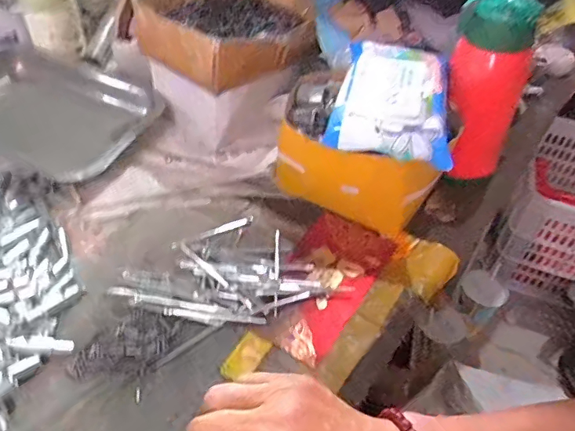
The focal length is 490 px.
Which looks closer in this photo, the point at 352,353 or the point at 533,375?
the point at 352,353

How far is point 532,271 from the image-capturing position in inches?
47.24

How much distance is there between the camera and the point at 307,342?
0.414 meters

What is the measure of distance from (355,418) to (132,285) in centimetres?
24.9

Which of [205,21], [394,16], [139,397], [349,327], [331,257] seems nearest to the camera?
[139,397]

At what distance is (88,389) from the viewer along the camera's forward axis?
38.0cm

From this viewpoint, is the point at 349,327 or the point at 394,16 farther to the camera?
the point at 394,16

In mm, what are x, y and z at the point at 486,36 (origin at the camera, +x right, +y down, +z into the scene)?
(192, -173, 470)

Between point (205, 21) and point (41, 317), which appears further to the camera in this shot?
point (205, 21)

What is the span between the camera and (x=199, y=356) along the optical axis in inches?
15.91

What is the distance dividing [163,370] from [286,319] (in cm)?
11.1

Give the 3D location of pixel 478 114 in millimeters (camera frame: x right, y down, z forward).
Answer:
(205, -109, 522)

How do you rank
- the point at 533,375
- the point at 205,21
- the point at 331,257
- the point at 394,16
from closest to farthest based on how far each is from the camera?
1. the point at 331,257
2. the point at 205,21
3. the point at 394,16
4. the point at 533,375

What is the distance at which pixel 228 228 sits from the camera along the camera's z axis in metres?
0.515

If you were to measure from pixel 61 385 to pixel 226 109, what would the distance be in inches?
13.41

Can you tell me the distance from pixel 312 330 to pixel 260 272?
7.5cm

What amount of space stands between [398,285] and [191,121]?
13.15 inches

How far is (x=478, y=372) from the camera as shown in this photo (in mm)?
958

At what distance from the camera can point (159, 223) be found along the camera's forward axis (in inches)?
20.30

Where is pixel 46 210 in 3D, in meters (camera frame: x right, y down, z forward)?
(-0.253, -0.005, 0.510)

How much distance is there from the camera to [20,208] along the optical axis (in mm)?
498

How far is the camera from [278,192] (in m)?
0.549

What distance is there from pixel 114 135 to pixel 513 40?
467 mm
